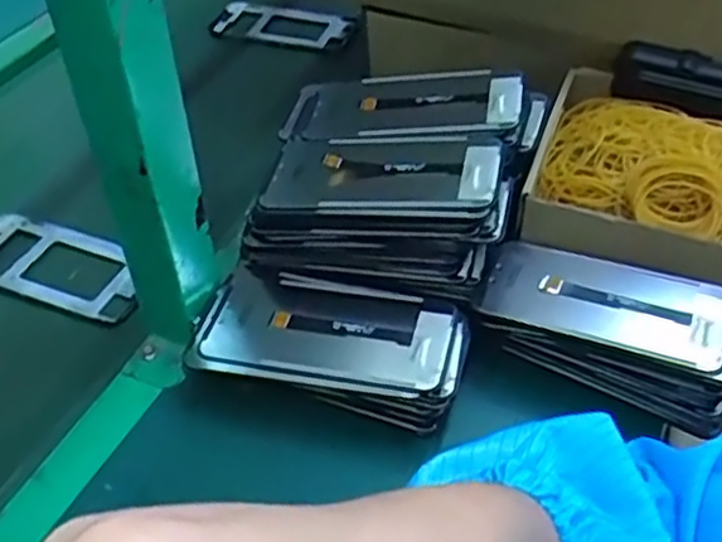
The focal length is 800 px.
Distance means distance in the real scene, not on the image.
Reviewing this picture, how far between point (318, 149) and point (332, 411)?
0.182 m

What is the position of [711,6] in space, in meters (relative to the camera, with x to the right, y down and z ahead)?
(0.257, -0.194, 0.585)

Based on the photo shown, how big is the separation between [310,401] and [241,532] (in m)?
0.381

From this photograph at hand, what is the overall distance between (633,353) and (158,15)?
342 millimetres

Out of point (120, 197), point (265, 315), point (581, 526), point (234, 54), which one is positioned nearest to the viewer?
point (581, 526)

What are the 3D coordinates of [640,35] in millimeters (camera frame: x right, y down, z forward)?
(220, -185, 629)

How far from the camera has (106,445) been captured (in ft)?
1.662

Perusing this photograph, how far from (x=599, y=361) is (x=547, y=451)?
24.3 cm

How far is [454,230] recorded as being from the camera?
1.689 feet

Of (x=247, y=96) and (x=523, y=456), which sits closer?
(x=523, y=456)

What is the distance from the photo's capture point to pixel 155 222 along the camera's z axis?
0.480 m

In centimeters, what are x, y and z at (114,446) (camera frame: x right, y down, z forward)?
(-15.4, 11.0, 50.4)

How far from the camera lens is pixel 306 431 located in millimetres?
527

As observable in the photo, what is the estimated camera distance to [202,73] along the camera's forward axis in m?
0.951

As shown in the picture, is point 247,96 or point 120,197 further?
point 247,96

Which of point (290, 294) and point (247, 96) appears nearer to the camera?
point (290, 294)

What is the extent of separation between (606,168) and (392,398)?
0.232 m

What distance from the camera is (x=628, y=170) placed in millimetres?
555

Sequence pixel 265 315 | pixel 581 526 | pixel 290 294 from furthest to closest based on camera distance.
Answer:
pixel 290 294, pixel 265 315, pixel 581 526

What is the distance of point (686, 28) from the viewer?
0.614m

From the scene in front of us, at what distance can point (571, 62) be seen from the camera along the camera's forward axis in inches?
27.84

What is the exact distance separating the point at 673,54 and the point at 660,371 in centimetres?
27.3

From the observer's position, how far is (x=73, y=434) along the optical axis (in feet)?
1.703
